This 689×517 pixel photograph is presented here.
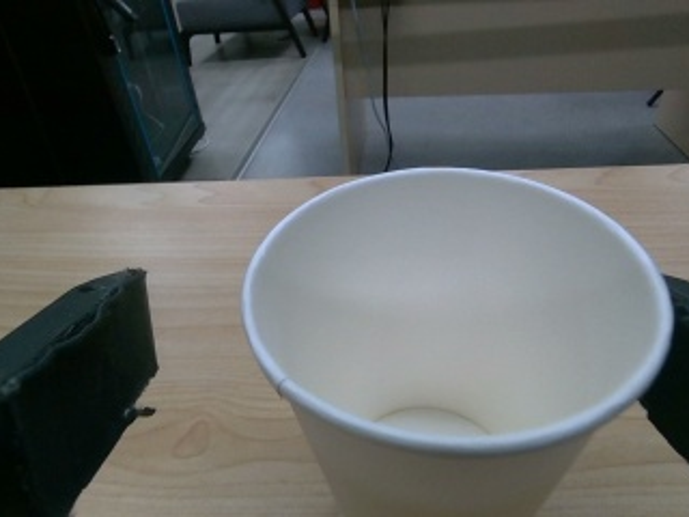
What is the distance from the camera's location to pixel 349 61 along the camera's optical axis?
127.6 cm

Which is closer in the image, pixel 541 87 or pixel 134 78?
pixel 541 87

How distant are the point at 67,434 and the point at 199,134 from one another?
1.97 meters

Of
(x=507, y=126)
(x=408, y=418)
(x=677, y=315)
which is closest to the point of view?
(x=677, y=315)

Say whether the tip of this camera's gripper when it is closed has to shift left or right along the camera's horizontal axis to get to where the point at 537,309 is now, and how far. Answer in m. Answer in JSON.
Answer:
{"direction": "right", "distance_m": 0.037}

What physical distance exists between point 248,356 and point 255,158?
1745 mm

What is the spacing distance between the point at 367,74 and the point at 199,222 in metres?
1.13

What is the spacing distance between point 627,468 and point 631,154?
1.87 m

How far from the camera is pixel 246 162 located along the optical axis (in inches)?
72.24

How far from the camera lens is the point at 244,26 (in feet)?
9.16

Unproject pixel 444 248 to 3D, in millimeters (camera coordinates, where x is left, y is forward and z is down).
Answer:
(-28, 130, -3)

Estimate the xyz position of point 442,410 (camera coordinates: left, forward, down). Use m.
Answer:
(-0.034, 0.163, 0.053)

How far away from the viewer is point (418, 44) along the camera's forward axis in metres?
1.24

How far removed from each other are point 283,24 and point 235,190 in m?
2.91

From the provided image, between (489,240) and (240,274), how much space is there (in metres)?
0.15

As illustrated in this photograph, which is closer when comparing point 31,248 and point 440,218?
point 440,218

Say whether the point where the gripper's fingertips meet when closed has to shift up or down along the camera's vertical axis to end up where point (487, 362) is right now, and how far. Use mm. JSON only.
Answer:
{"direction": "down", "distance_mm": 25}

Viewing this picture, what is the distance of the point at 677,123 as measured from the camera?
168.8cm

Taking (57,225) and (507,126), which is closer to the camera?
(57,225)

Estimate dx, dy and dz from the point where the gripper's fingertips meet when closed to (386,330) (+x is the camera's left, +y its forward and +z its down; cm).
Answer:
(-0.4, 2.9, 1.5)

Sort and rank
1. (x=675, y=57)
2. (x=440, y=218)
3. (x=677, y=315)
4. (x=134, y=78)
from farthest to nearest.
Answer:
(x=134, y=78), (x=675, y=57), (x=440, y=218), (x=677, y=315)

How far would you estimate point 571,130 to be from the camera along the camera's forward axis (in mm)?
1896

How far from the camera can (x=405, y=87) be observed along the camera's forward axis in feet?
4.29

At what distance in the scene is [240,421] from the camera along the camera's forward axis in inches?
6.67

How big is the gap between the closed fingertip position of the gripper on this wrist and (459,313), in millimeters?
37

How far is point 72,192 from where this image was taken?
1.055 ft

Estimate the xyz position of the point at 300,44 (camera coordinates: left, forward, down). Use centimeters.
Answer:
(28.1, 297.0, -136.5)
